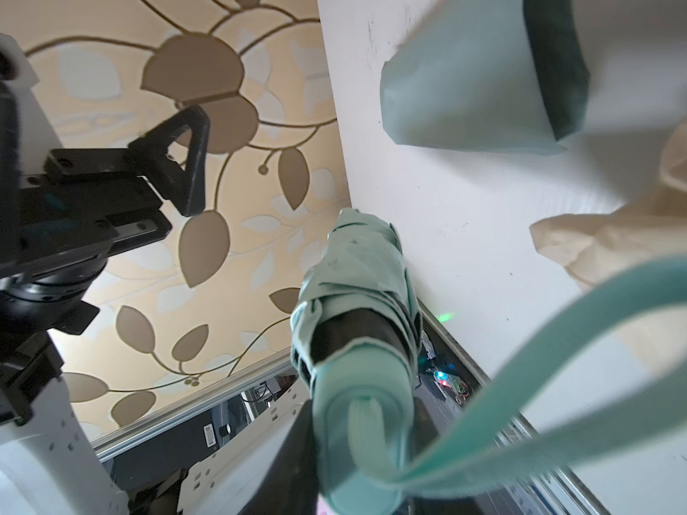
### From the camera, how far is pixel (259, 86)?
The depth is 0.468 m.

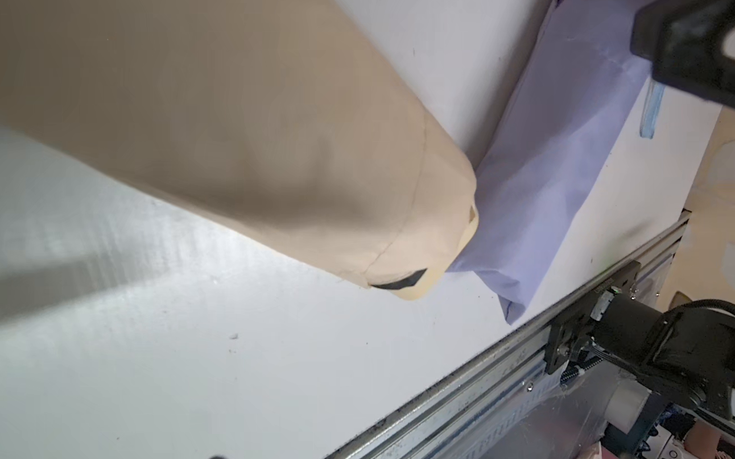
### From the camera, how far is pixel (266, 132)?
The depth is 0.092 m.

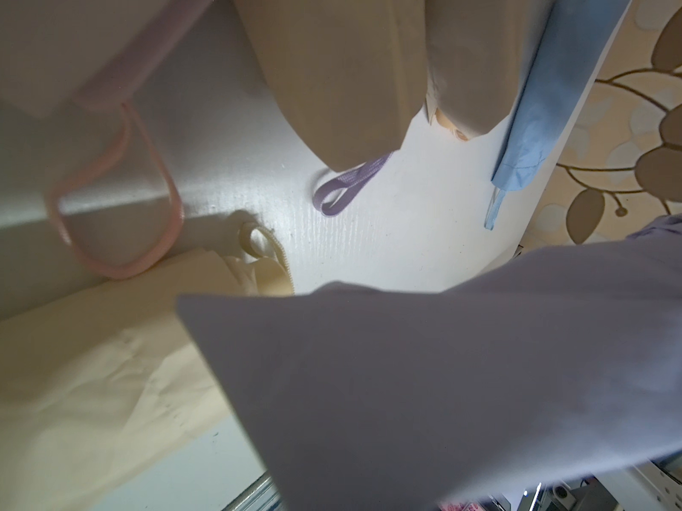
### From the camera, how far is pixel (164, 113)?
The depth is 0.097 m.

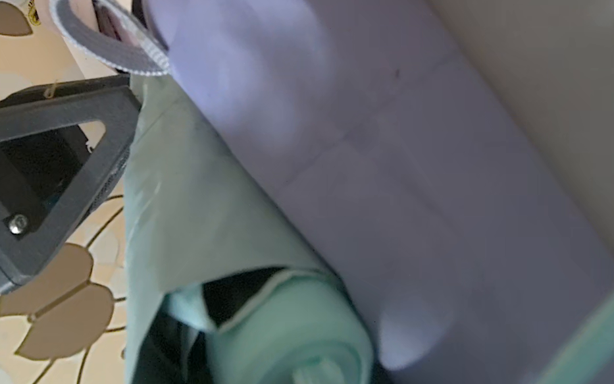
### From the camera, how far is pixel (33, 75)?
The depth is 0.711 m.

